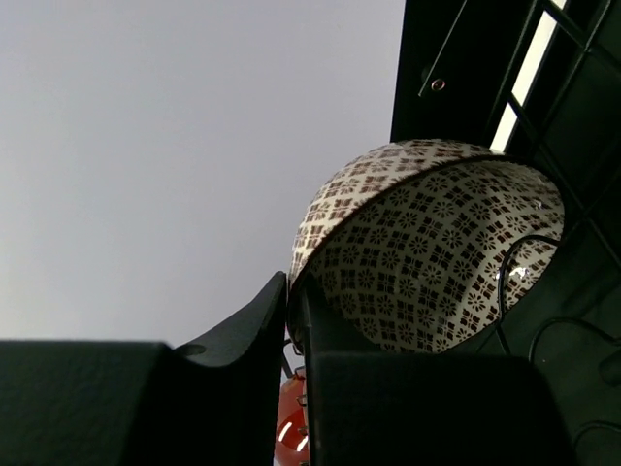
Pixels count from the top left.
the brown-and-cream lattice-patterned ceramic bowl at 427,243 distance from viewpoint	19.1 cm
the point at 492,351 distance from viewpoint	25.3 cm
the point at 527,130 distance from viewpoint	17.9 cm
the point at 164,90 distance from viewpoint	40.7 cm
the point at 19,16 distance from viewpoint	37.6 cm
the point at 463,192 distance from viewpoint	17.1 cm
